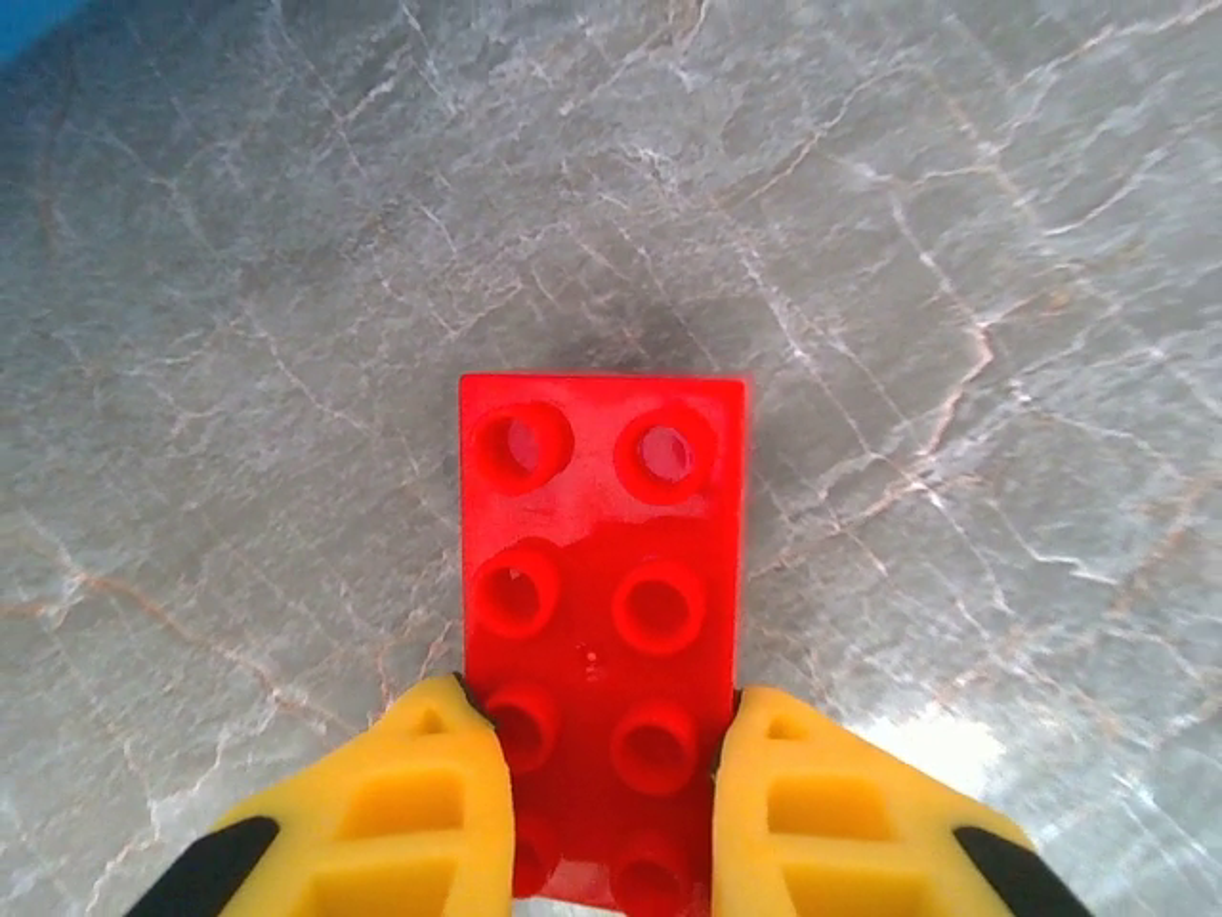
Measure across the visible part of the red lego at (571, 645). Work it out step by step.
True span ≈ 3.1 cm
Opposite edges: (466, 645), (734, 645)
Span in the image = 734 − 466 = 268 px
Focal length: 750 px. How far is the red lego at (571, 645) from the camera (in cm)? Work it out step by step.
Distance from the camera = focal length × true span / span in the image = 750 × 3.1 / 268 = 8.7 cm
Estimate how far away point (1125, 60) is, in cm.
10.1
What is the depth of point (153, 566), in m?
0.114
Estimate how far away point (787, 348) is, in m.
0.106
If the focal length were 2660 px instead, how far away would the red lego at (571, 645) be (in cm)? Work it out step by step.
Distance from the camera = focal length × true span / span in the image = 2660 × 3.1 / 268 = 30.8 cm
